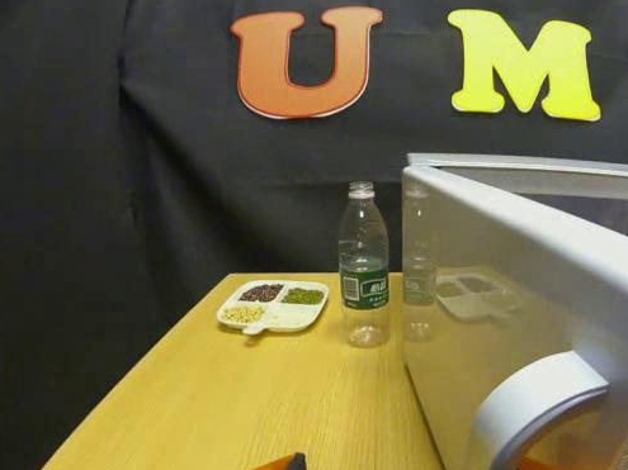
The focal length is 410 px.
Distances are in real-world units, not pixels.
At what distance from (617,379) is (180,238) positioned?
81.5 cm

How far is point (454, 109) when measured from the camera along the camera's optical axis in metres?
0.740

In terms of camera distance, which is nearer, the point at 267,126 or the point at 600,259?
the point at 600,259

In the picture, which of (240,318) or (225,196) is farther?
(225,196)

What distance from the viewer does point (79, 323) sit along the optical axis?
0.684 meters

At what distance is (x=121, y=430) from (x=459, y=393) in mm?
320

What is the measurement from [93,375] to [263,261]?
449mm

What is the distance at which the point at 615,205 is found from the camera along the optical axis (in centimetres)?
38.0

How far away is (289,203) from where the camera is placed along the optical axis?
2.568 ft

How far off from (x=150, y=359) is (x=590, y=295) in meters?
0.492

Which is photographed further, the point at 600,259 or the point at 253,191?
the point at 253,191

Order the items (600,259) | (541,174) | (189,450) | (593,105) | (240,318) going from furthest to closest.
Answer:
(593,105)
(240,318)
(541,174)
(189,450)
(600,259)

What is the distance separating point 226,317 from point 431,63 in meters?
0.653

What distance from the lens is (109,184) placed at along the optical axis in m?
0.738

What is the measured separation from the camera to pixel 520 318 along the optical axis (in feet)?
0.453

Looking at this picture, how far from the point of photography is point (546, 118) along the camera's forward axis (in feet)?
2.350

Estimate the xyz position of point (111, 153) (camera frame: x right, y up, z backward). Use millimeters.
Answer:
(-417, 194, -738)

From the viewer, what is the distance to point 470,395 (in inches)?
7.60

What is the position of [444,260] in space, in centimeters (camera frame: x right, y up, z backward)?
(7.8, -1.7, -23.3)

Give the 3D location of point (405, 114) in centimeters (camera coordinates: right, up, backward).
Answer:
(16.6, 27.2, -75.0)

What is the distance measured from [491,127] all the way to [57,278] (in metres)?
0.901

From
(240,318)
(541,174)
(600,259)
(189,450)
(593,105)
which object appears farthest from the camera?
(593,105)

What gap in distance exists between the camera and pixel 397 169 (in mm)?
759
